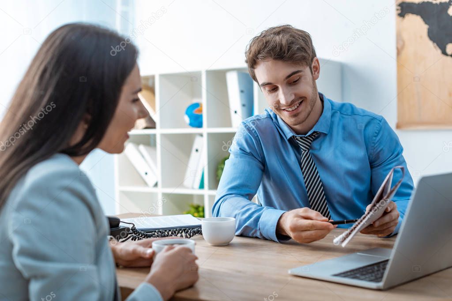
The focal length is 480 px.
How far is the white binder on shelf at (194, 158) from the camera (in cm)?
317.8
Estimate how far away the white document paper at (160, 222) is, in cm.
155.7
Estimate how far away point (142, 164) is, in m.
3.395
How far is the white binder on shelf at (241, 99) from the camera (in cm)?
290.0
